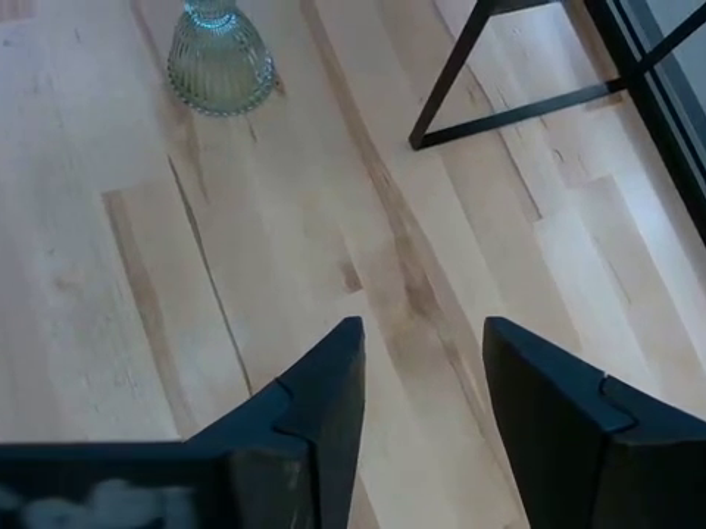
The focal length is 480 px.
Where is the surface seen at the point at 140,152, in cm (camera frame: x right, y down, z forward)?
(-13.3, -7.1, 30.9)

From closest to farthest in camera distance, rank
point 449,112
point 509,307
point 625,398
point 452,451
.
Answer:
1. point 625,398
2. point 452,451
3. point 509,307
4. point 449,112

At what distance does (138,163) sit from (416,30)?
22.2 centimetres

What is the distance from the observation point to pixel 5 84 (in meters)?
0.307

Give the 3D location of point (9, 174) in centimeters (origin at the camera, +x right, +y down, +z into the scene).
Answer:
(-20.2, -5.3, 29.6)

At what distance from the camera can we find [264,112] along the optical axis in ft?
1.075

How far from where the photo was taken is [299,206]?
0.316 meters

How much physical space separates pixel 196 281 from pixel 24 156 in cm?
12.7

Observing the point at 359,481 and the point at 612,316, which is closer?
the point at 359,481

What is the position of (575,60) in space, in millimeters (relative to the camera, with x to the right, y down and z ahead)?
(182, -167, 375)

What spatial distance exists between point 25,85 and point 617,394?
365 mm

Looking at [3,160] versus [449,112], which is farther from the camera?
[449,112]

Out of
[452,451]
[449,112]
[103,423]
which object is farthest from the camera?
[449,112]

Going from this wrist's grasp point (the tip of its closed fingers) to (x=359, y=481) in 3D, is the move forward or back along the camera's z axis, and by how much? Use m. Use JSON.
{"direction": "forward", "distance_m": 0.175}

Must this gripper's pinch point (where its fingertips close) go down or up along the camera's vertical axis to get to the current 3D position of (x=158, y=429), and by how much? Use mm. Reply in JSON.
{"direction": "down", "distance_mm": 74}

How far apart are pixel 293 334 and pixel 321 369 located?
0.222m

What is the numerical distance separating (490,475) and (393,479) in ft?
0.205

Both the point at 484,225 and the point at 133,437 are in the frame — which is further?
the point at 484,225

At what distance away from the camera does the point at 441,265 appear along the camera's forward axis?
320 millimetres

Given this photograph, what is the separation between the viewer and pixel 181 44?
298 millimetres

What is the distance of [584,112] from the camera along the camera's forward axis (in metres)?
0.365

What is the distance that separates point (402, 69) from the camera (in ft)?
1.150

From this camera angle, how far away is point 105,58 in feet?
1.052

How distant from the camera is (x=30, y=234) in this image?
28.9cm

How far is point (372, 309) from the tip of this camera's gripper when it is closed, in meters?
0.200

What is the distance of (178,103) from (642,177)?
346 millimetres

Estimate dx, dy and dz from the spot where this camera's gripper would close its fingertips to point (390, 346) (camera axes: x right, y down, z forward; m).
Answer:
(0.005, 0.034, 0.195)
